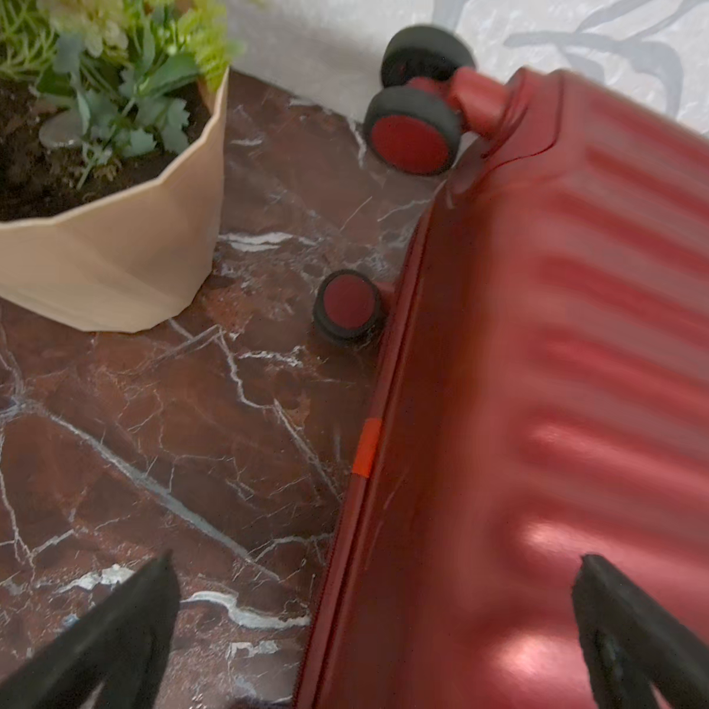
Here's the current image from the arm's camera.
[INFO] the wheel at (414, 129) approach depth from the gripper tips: 15.9 cm.
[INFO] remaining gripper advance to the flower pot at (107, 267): 14.4 cm.
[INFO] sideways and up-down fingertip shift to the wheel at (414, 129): 2.0 cm right and 9.2 cm up.
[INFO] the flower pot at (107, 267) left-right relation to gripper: Left.
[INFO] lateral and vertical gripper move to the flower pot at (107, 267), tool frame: 14.1 cm left and 3.1 cm up.
